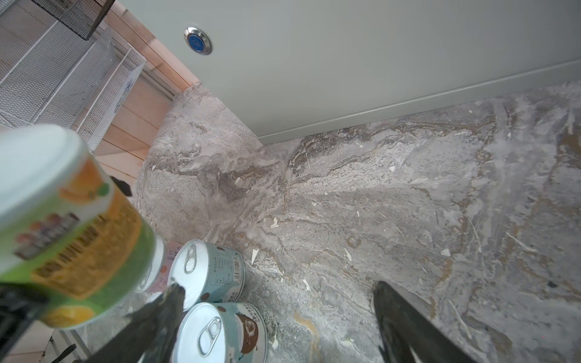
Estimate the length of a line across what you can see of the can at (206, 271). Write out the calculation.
True span ~ 9.3 cm
Edges: (168, 279), (243, 264)
Span in the image = sqrt((243 - 168)**2 + (279 - 264)**2) = 76 px
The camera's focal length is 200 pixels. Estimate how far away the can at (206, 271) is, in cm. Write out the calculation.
Distance = focal length * true span / span in the image = 200 * 9.3 / 76 = 24.5 cm
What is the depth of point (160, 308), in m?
0.076
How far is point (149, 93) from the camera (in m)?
0.764
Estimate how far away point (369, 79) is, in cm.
20.7
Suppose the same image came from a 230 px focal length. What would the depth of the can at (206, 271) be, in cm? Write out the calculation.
Distance = focal length * true span / span in the image = 230 * 9.3 / 76 = 28.1 cm
